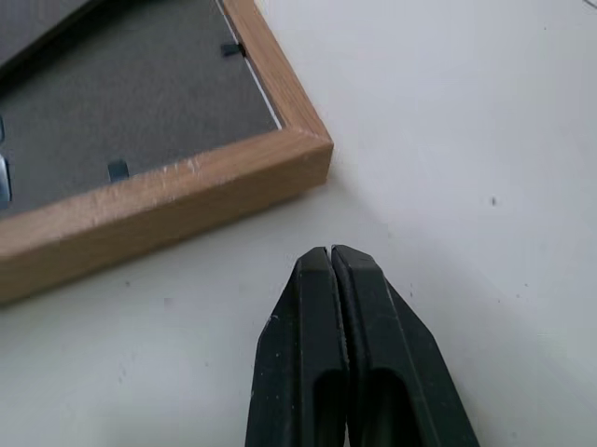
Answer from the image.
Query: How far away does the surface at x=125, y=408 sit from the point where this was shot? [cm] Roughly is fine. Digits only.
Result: 9
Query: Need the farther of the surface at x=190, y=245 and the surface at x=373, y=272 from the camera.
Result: surface at x=190, y=245
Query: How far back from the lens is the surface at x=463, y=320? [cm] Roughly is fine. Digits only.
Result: 10
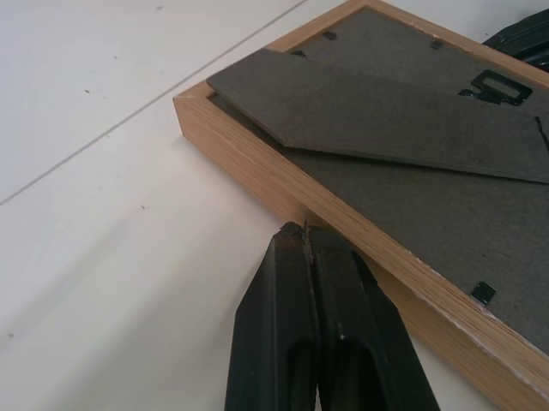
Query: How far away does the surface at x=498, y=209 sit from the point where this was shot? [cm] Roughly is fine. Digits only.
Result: 10
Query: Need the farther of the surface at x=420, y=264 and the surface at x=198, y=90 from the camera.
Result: surface at x=198, y=90
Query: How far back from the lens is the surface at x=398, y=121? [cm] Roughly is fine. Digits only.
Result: 11
